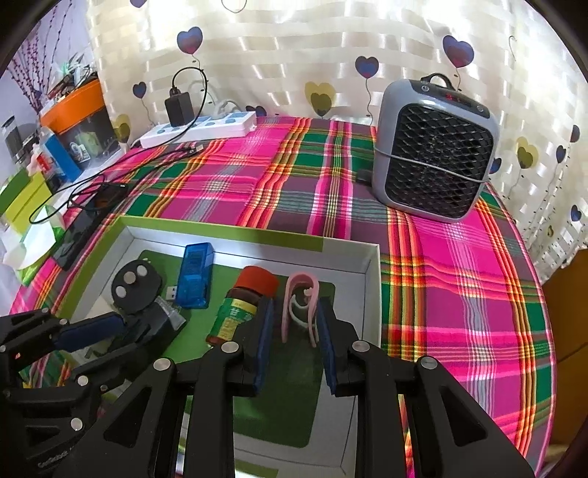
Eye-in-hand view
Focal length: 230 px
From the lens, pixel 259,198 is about 23.5 cm away.
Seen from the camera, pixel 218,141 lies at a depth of 34.0 cm.
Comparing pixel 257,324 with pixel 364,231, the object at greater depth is pixel 364,231.
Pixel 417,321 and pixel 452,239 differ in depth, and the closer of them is pixel 417,321.
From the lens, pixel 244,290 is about 13.2 cm away.
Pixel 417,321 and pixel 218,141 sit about 37.5 cm from each other.
